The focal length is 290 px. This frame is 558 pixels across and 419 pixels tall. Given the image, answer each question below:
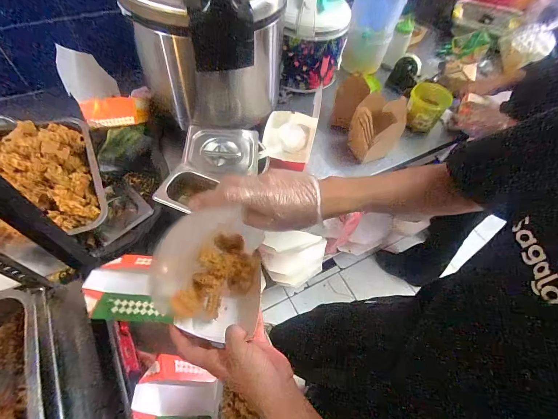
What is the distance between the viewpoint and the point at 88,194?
1.885ft

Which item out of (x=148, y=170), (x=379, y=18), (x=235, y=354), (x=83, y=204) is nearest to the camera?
(x=235, y=354)

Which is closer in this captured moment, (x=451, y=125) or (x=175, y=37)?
(x=175, y=37)

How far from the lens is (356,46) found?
0.92 metres

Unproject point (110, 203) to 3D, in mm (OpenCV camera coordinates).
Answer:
(-361, -13, 627)

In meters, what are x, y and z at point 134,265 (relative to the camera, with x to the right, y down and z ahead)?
(-0.212, 0.083, 0.430)

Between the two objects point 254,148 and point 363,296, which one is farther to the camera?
point 363,296

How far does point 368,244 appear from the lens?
1409mm

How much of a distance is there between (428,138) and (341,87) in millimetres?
320

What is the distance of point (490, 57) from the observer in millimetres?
1056

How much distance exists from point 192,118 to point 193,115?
0.039 ft

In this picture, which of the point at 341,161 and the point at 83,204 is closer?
the point at 83,204

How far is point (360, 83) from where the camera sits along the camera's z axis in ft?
3.20

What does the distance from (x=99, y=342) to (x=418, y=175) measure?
0.52 m

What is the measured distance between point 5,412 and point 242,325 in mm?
289

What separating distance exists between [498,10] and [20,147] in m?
1.84

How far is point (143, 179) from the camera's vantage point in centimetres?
68.3

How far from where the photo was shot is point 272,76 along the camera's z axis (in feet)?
2.83

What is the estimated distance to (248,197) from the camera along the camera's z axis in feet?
1.08

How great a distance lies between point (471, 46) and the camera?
108.1 cm

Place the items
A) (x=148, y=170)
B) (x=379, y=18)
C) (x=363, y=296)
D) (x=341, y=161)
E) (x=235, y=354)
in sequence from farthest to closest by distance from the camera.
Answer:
(x=363, y=296)
(x=379, y=18)
(x=341, y=161)
(x=148, y=170)
(x=235, y=354)

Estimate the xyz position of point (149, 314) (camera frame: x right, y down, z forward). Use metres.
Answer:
(-0.168, 0.137, 0.380)

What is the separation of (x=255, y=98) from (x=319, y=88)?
0.22 m
